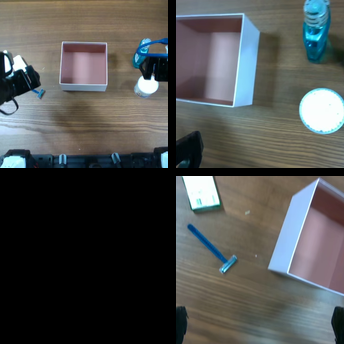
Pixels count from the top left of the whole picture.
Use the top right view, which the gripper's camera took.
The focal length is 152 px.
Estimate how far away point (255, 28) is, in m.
0.363
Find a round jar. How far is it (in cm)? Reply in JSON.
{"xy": [322, 111], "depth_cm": 27.2}
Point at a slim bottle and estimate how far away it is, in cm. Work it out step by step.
Pixel: (316, 32)
Edges: (303, 31), (328, 31)
Span in the image = 328 - 303 = 25 px
Actual span ≈ 3.8 cm
Distance from the camera = focal length * actual span / span in the image = 152 * 3.8 / 25 = 23.1 cm
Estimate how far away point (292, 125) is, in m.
0.357
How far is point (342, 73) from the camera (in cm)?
34.1
